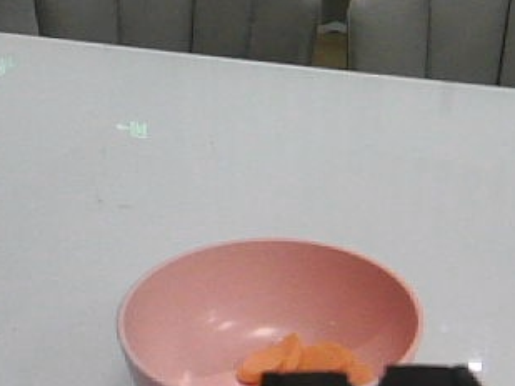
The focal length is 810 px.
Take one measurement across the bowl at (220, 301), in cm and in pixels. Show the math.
True size ≈ 13.8 cm
Edge pixels: (131, 371), (417, 299)
Size in the image = √((417 - 131)² + (371 - 299)²) = 295 px
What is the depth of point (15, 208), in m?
0.577
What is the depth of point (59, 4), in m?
1.300
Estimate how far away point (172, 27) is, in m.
1.397
